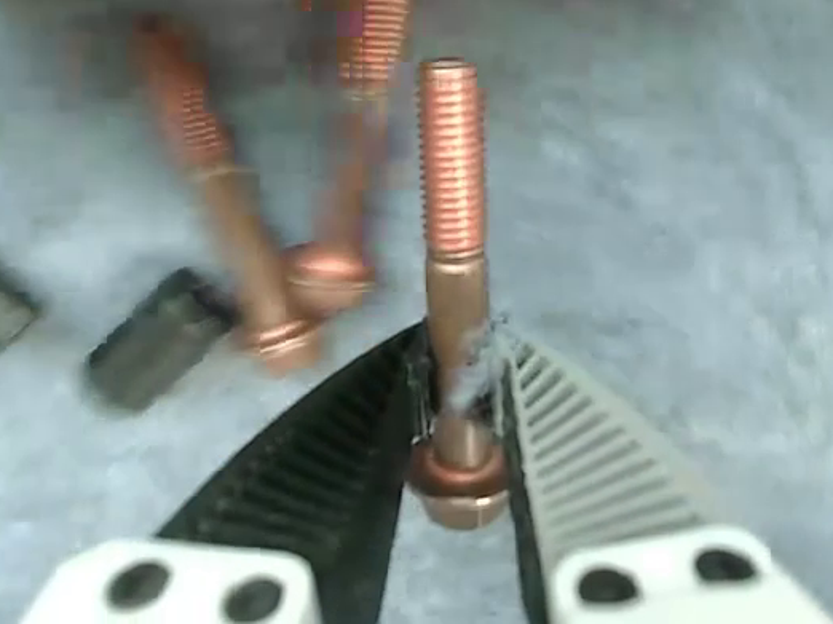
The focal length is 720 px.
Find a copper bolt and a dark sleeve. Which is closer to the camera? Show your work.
Copper bolt: at (450, 177), depth ≈ 10.9 cm
Dark sleeve: at (161, 335), depth ≈ 15.1 cm
Compare the depths: 10.9 < 15.1
Answer: copper bolt
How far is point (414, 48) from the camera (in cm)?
13.9
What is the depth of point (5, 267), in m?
0.16
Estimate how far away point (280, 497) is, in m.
0.09
